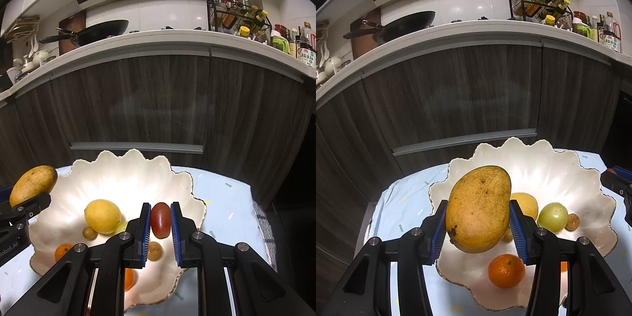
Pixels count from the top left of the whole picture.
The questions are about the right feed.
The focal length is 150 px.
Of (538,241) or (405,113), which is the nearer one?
(538,241)

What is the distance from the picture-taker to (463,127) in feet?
1.70

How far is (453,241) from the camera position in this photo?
0.285 feet

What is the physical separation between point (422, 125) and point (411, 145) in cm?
10.3

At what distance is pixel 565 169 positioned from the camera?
0.24 m

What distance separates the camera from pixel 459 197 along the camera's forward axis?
101 mm

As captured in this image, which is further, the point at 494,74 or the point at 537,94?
the point at 537,94

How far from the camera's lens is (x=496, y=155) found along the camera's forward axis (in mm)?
283

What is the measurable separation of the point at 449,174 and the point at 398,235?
0.496 feet

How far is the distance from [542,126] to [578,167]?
1.117 ft

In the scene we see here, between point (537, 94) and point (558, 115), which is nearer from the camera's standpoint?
point (537, 94)

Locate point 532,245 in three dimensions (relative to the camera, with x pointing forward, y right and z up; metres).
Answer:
(0.063, 0.030, -0.045)

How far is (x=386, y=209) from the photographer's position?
0.858 feet

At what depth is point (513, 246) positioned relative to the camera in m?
0.19

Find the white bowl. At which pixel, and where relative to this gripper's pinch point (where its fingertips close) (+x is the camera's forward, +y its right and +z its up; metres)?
[541,170], offset (0.143, 0.129, 0.017)

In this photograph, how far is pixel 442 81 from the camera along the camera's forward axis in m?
0.41

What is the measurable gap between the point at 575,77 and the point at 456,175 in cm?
53.2

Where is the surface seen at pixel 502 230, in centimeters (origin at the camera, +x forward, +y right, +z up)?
(8.9, 1.8, -4.7)
